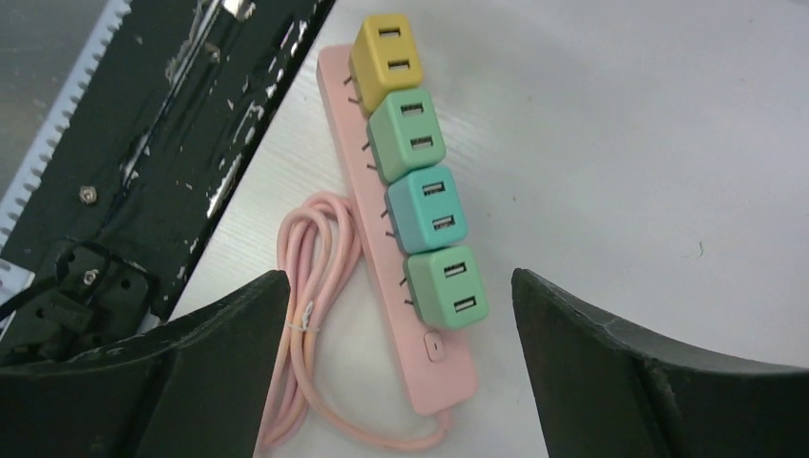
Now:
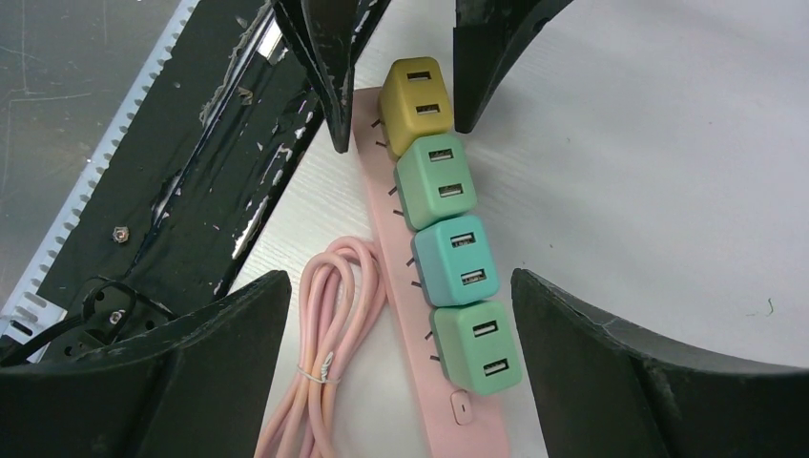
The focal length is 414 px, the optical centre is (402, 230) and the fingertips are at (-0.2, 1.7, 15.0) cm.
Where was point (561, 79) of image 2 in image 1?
[522, 38]
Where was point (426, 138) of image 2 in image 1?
[398, 93]
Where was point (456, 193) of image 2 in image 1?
[427, 145]
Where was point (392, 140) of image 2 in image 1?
[364, 96]
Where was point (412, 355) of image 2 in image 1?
[388, 300]
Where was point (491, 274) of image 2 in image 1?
[460, 220]
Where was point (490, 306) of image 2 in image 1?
[459, 249]
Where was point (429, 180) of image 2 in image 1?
[402, 133]
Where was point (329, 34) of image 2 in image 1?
out of view
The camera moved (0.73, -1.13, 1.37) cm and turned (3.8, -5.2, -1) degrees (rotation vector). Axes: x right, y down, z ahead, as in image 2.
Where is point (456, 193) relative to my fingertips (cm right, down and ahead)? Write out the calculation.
In image 1: (427, 145)
Lens distortion: small
Without the rotation = (427, 145) rotated by (-3.8, 5.2, 1) degrees = (466, 173)
Shift in y = 173 - 193 = -20 px
Pixels from centre = 173 - 230 = -57 px
Depth = (focal length * move down - pixels from centre * move ahead) / shift = (414 * (-1.13) - (-57) * 1.37) / (-20) = (-467.82 - (-78.09)) / (-20) = -389.73 / (-20) = 19.5 cm
Right of the camera = (x - centre x) * depth / focal length = (456 - 402) * 19.5 / 414 = 2.5 cm
Down from the camera = (y - centre y) * depth / focal length = (193 - 230) * 19.5 / 414 = -1.7 cm
Offset = (right, down, depth) - fingertips = (2.5, -1.7, 19.5) - (-0.2, 1.7, 15.0) = (2.7, -3.4, 4.5) cm
If I closed now, would that point be between the fingertips? no
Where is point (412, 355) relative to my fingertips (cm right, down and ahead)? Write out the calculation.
In image 1: (388, 300)
Lens distortion: small
Without the rotation = (388, 300) rotated by (-3.8, 5.2, 1) degrees = (424, 329)
Shift in y = 329 - 355 = -26 px
Pixels from centre = 329 - 230 = 99 px
Depth = (focal length * move down - pixels from centre * move ahead) / shift = (414 * (-1.13) - 99 * 1.37) / (-26) = (-467.82 - 135.63) / (-26) = -603.45 / (-26) = 23.2 cm
Right of the camera = (x - centre x) * depth / focal length = (412 - 402) * 23.2 / 414 = 0.6 cm
Down from the camera = (y - centre y) * depth / focal length = (355 - 230) * 23.2 / 414 = 7.0 cm
Offset = (right, down, depth) - fingertips = (0.6, 7.0, 23.2) - (-0.2, 1.7, 15.0) = (0.8, 5.3, 8.2) cm
If I closed now, would that point be between the fingertips? no
